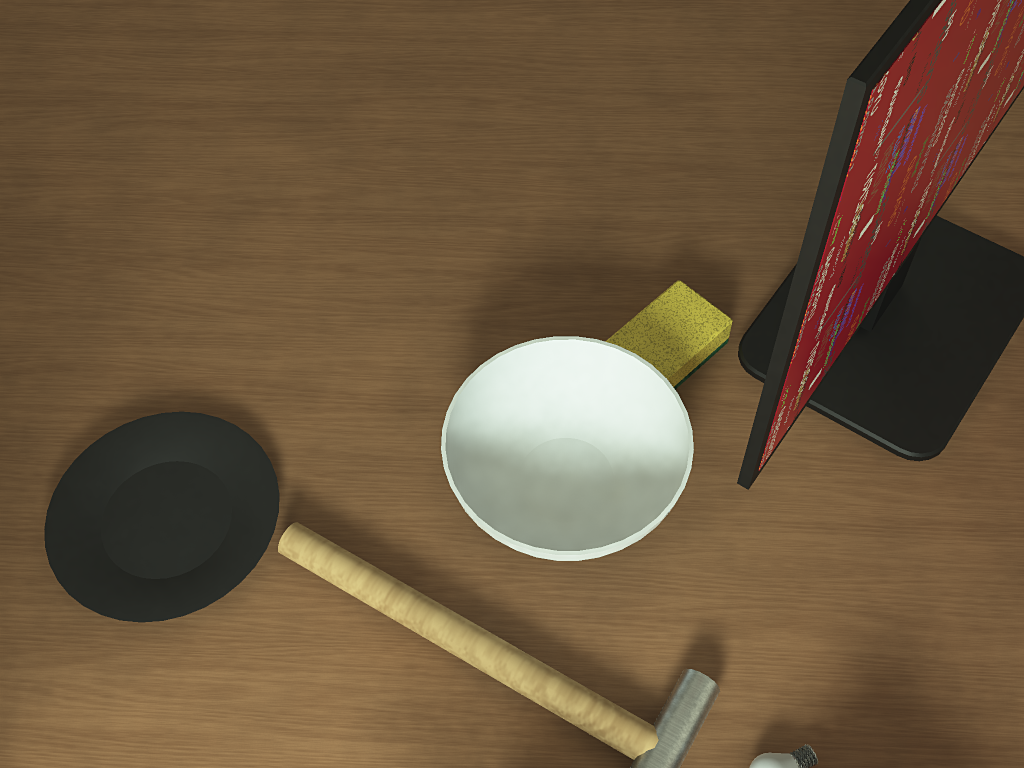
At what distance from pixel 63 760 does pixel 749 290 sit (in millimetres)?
608

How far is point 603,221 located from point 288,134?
29.5 centimetres

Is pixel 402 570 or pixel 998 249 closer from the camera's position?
pixel 402 570

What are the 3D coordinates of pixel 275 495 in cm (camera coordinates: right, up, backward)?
(-16.9, -8.0, -88.2)

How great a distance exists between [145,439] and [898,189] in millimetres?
563

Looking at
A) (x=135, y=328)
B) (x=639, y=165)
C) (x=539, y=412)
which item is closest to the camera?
(x=539, y=412)

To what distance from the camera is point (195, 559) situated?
2.850ft

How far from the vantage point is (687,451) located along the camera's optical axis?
2.771 feet

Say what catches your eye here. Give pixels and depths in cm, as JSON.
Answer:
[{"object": "sponge", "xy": [676, 333], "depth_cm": 93.0}, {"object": "bowl", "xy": [567, 447], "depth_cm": 91.0}]

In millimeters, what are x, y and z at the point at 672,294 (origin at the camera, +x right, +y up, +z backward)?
(124, 69, -949)

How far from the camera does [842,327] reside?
0.73 metres

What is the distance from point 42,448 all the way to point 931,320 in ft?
2.25

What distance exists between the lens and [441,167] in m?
1.07

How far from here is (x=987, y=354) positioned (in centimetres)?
93.7

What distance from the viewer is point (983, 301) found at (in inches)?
37.94

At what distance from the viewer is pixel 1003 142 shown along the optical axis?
1.07 metres

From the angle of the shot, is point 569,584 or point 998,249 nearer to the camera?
point 569,584

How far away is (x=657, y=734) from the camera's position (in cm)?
77.4
